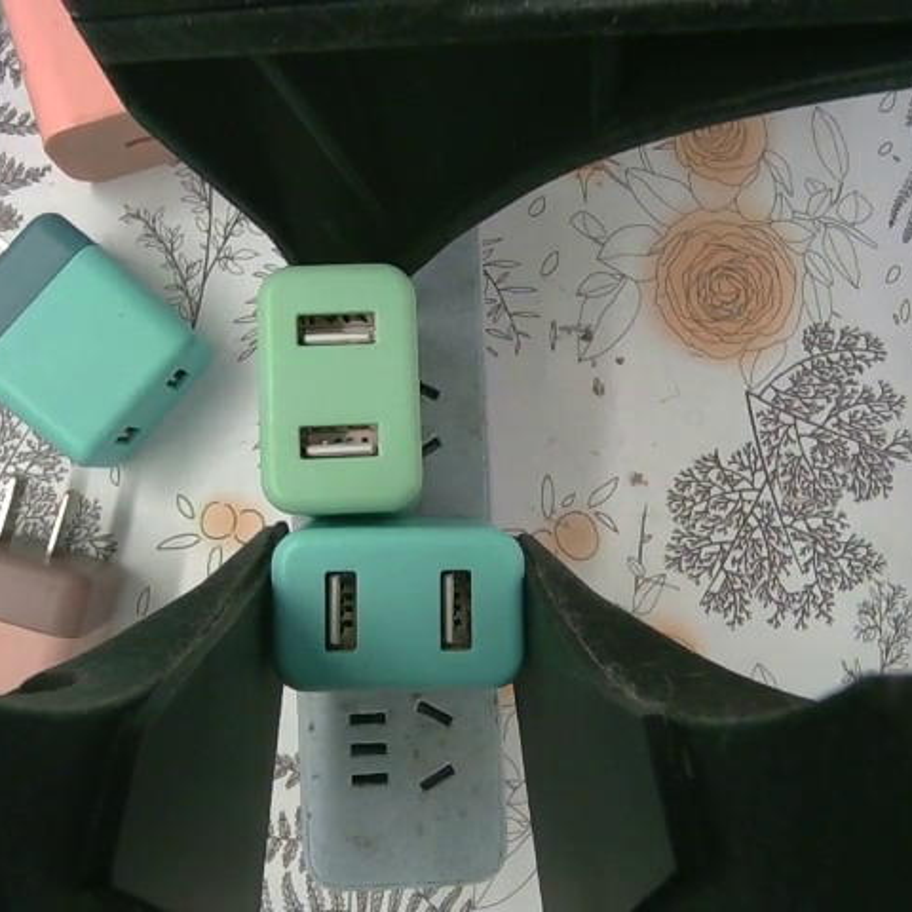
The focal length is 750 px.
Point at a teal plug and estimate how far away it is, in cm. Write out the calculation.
Position in the image: (398, 605)
Edge pixels: (274, 606), (521, 606)
Size in the image = 521 - 274 = 247 px
True size ≈ 4.0 cm
Distance = focal length · true size / size in the image = 750 · 4.0 / 247 = 12.1 cm
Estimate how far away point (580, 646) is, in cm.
8.8
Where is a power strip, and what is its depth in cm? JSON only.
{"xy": [379, 823], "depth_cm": 16.2}
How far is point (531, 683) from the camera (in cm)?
11.7
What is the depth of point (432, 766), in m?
0.163
